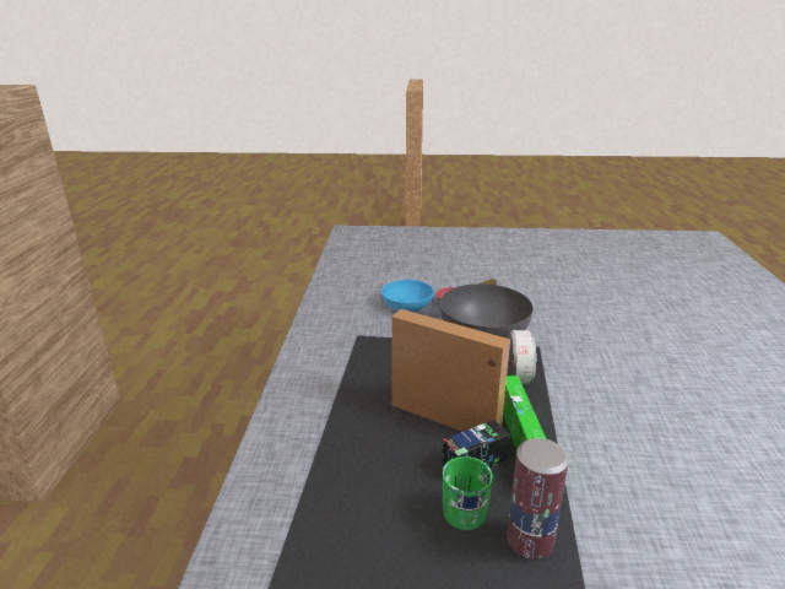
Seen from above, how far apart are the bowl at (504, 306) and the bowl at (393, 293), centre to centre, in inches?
7.5 inches

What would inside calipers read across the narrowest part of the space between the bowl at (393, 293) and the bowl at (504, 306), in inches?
2.3 inches

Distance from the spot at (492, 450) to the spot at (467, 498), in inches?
4.6 inches

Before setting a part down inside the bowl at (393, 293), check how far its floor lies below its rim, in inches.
1.3 inches

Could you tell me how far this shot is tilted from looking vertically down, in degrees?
63°

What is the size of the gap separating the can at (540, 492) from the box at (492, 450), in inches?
3.6 inches

